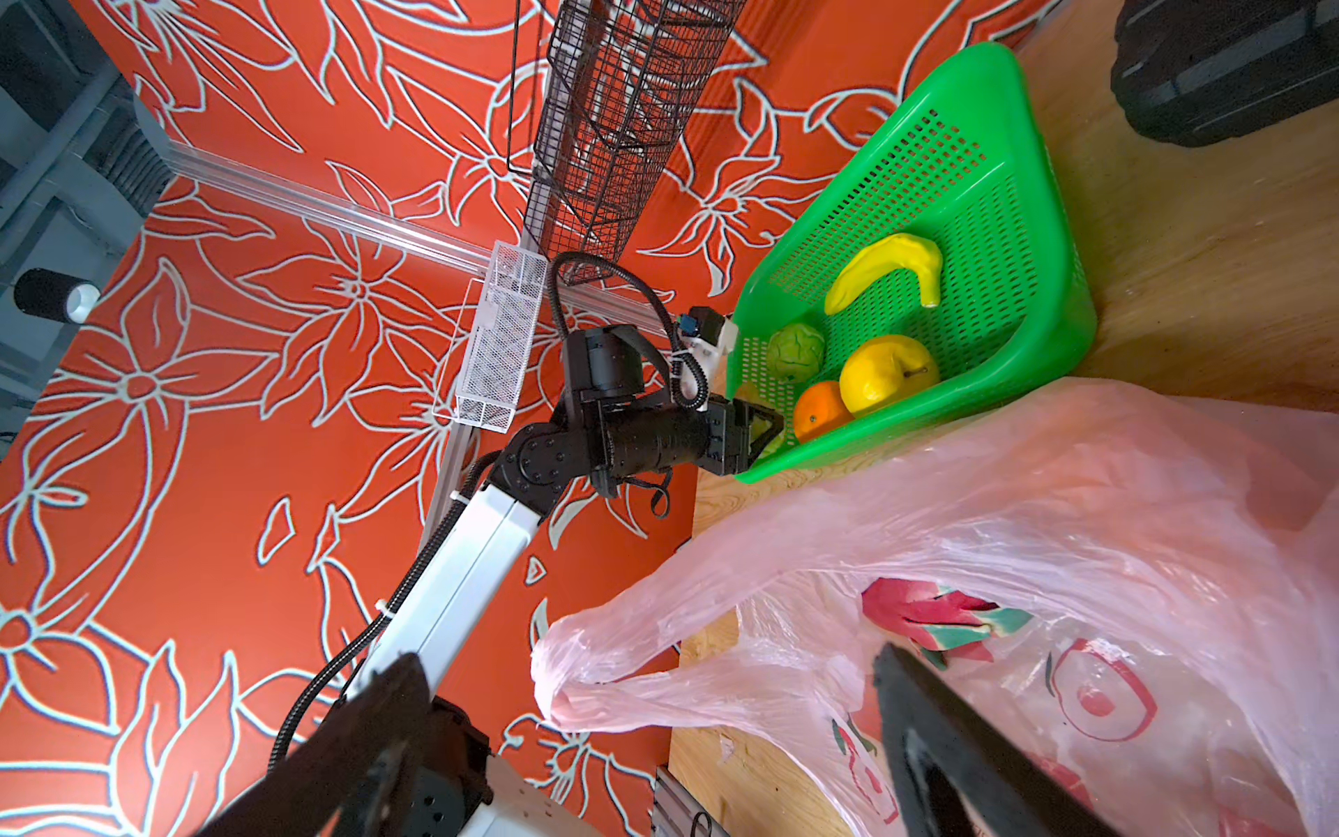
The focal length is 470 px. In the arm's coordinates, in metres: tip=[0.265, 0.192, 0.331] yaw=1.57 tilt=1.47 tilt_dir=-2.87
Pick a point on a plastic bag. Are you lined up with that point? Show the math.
Plastic bag: at (1113, 507)
Spot straight below the gripper: right of the picture
Offset right in the picture ≈ 0.015 m (as if seen from straight overhead; perspective puts the point's pixel left of the landing spot)
Offset up in the picture ≈ 0.075 m
Picture right, in the arm's axes = (cos(yaw), sin(yaw)) = (cos(1.57), sin(1.57)) = (0.001, 1.000)
Picture up, in the arm's axes = (-sin(yaw), cos(yaw)) = (-1.000, 0.001)
Move = offset right × picture right + offset up × picture up = 0.015 × (0.001, 1.000) + 0.075 × (-1.000, 0.001) = (-0.075, 0.015) m
Goal = tip + move = (0.265, 0.192) + (-0.075, 0.015) = (0.190, 0.207) m
Length of the move = √((-0.075)² + 0.015²) = 0.076 m
Lined up (within 0.02 m)? 0.076 ≥ 0.02, so no
